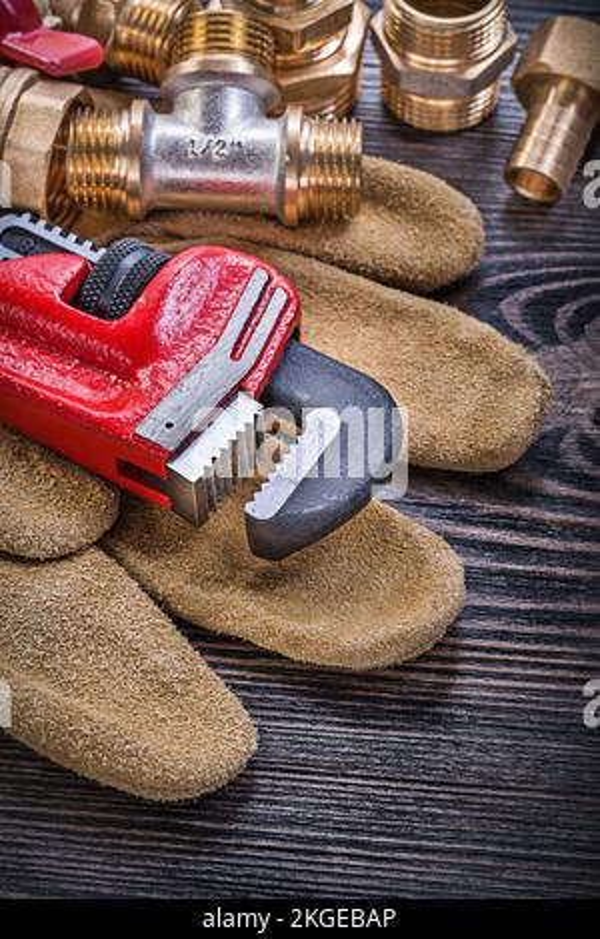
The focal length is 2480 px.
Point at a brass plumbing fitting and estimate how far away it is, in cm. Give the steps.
Location: (217, 138)
Endpoints: (71, 132), (361, 142)
Size in pixels = √((361 - 71)² + (142 - 132)²) = 290 px
Real size ≈ 5.2 cm
Depth = focal length × real size / size in pixels = 2480 × 5.2 / 290 = 44.5 cm
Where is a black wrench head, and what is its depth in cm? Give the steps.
Location: (335, 444)
Endpoints: (287, 556), (349, 366)
Size in pixels = √((349 - 287)² + (556 - 366)²) = 200 px
Real size ≈ 3.2 cm
Depth = focal length × real size / size in pixels = 2480 × 3.2 / 200 = 39.7 cm
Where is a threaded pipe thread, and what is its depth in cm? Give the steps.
Location: (441, 108)
Endpoints: (387, 106), (495, 108)
Size in pixels = √((495 - 387)² + (108 - 106)²) = 108 px
Real size ≈ 2.1 cm
Depth = focal length × real size / size in pixels = 2480 × 2.1 / 108 = 48.2 cm
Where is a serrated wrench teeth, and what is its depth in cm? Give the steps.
Location: (215, 462)
Endpoints: (179, 514), (253, 398)
Size in pixels = √((253 - 179)² + (514 - 398)²) = 138 px
Real size ≈ 2.2 cm
Depth = focal length × real size / size in pixels = 2480 × 2.2 / 138 = 39.5 cm
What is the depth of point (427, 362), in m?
0.43
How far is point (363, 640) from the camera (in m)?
0.39
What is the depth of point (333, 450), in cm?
40.0
